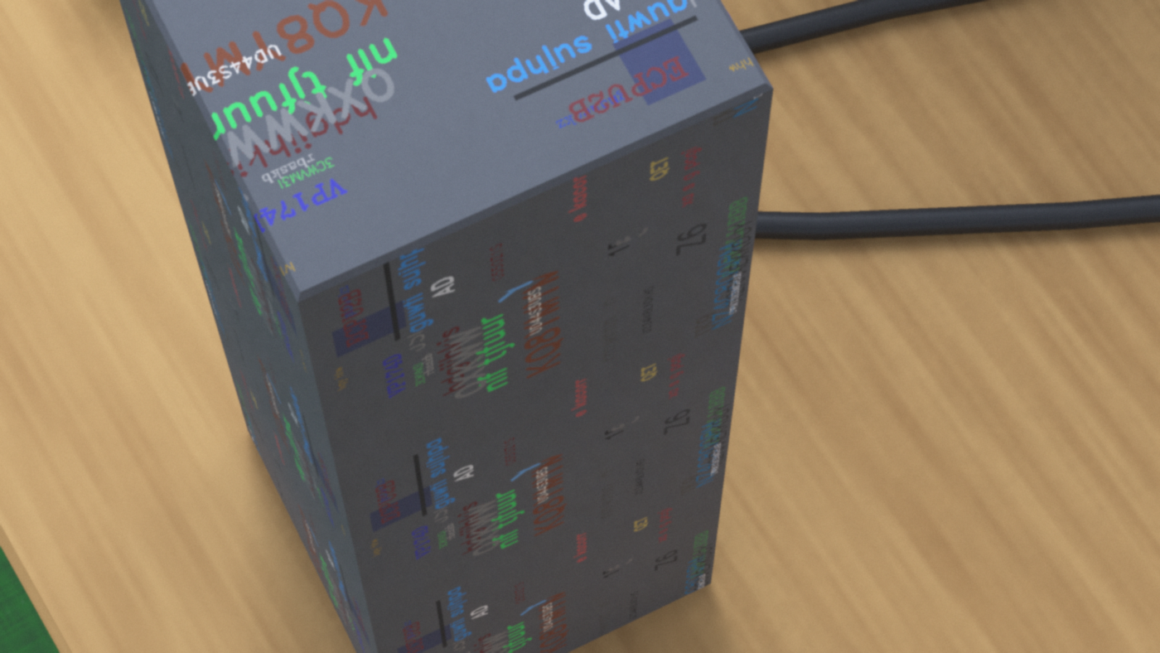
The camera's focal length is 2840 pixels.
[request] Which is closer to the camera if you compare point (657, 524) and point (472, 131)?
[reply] Point (472, 131).
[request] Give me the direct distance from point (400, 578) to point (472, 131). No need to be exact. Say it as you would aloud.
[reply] Five inches.
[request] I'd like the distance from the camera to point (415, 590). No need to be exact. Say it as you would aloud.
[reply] Eighteen inches.
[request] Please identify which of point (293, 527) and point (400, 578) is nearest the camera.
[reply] Point (400, 578).
